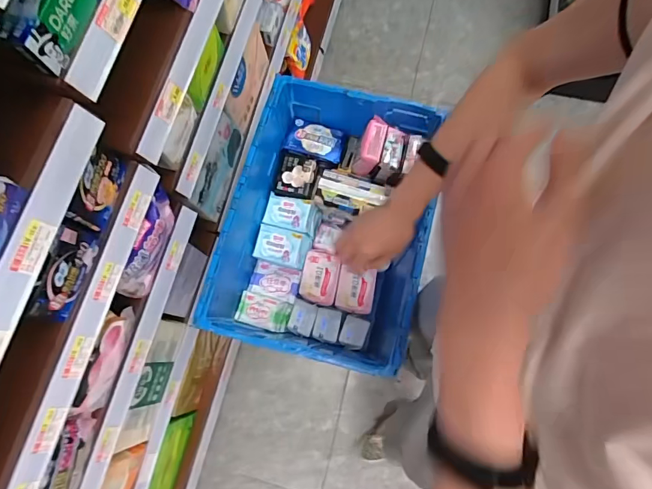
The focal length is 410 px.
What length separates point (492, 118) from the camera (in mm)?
490

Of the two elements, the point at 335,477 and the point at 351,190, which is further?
the point at 335,477

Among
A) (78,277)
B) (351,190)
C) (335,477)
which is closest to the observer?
(78,277)

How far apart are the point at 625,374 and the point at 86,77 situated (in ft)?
2.049

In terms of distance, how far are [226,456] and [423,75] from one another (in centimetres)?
162.2

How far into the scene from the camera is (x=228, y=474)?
1458 mm

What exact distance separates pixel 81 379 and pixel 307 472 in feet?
3.291

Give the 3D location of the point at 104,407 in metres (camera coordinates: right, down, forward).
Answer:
(-0.426, 0.313, 0.783)

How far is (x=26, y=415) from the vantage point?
55.5 centimetres

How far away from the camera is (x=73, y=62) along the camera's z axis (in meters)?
0.497

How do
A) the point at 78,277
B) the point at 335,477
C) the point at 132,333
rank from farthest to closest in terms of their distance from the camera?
the point at 335,477
the point at 132,333
the point at 78,277

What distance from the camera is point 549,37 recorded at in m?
0.426

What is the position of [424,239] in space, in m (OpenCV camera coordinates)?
(0.199, -0.010, 0.821)

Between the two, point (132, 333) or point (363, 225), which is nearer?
point (363, 225)

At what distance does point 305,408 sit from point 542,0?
203.6cm

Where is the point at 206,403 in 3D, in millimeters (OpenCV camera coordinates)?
(-391, 518, 1329)

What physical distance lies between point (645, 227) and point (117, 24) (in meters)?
0.622

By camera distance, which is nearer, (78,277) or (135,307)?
(78,277)

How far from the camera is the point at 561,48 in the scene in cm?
41.9

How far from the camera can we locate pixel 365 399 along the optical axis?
1.479 metres

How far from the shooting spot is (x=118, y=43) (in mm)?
544

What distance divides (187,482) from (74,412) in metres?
0.754

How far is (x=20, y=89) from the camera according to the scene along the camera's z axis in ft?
1.628
